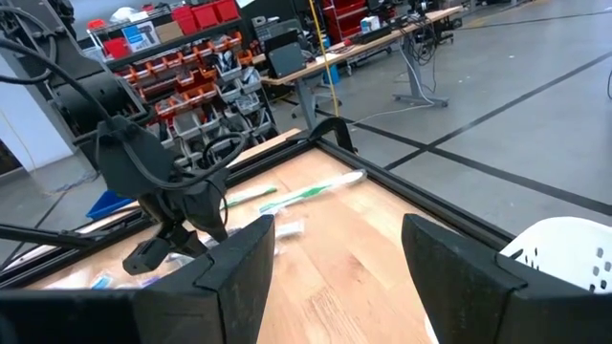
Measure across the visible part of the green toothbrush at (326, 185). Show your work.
Real size ≈ 18.9 cm
Endpoints: (259, 212), (365, 171)
Apparent size = √((365 - 259)² + (212 - 171)²) = 114 px
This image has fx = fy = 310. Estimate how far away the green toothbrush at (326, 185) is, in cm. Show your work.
Distance from the camera = focal length × real size / apparent size = 310 × 18.9 / 114 = 51.4 cm
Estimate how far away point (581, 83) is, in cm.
231.4
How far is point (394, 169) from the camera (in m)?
2.10
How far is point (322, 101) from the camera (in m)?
3.79
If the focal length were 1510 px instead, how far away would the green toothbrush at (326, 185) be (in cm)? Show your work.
Distance from the camera = focal length × real size / apparent size = 1510 × 18.9 / 114 = 250.3 cm
